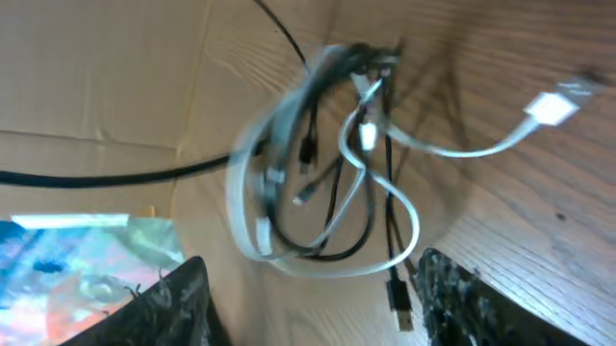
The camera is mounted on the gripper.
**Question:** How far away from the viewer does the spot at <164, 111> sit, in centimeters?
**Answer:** 75.8

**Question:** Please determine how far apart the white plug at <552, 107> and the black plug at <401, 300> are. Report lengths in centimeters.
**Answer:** 15.8

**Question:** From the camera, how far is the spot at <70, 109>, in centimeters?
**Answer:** 66.5

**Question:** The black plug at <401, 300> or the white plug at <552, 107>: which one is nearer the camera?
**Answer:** white plug

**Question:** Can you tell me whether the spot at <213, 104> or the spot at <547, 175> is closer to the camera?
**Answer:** spot at <547, 175>

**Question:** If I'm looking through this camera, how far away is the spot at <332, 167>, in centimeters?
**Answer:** 31.2

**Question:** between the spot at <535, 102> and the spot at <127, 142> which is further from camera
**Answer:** spot at <127, 142>

